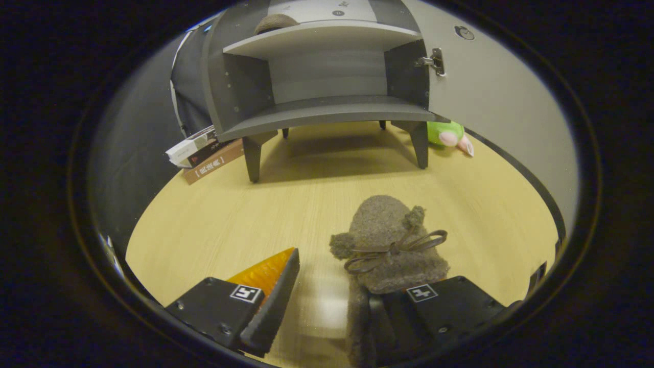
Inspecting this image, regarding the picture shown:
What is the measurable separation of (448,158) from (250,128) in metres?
0.422

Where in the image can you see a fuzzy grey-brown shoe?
(386, 245)

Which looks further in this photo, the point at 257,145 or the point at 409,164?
the point at 409,164

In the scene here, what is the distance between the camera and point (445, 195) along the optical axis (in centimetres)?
23.4

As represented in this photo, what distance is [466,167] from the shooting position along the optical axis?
29.2cm

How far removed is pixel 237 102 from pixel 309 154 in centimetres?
21.6

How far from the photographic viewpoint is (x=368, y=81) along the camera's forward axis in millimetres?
383

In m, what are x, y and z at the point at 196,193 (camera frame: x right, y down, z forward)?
(-0.325, 0.008, 0.307)

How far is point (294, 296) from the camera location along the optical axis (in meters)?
0.133

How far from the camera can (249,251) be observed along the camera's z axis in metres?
0.181

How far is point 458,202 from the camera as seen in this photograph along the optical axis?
216 millimetres

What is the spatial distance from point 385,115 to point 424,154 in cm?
13.2

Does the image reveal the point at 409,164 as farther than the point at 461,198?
Yes

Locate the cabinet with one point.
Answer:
(322, 108)

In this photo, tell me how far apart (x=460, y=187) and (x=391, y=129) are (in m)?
0.338

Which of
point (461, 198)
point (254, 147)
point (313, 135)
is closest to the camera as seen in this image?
point (461, 198)

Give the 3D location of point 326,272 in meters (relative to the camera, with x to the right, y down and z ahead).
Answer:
(-0.006, 0.098, 0.157)

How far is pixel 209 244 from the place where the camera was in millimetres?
187

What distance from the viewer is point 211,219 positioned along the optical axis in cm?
23.4
